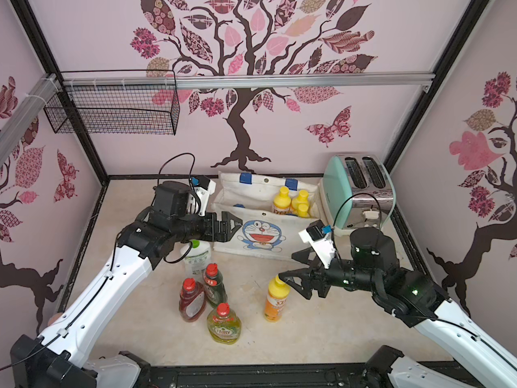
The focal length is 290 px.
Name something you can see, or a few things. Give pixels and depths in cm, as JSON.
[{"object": "yellow-green soap bottle red cap", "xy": [224, 324], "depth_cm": 72.7}, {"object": "dark green soap bottle", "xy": [214, 288], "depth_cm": 78.2}, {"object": "black wire basket", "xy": [137, 110], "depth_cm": 81.5}, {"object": "dark red soap bottle", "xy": [193, 300], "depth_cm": 77.3}, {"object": "black corner frame post", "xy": [31, 22], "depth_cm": 79.5}]
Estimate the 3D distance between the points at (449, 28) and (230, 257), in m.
0.949
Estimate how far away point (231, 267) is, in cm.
97.9
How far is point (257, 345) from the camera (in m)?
0.823
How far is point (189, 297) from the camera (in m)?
0.746
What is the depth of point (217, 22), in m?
0.833
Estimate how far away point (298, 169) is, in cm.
127.1
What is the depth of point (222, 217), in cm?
65.3
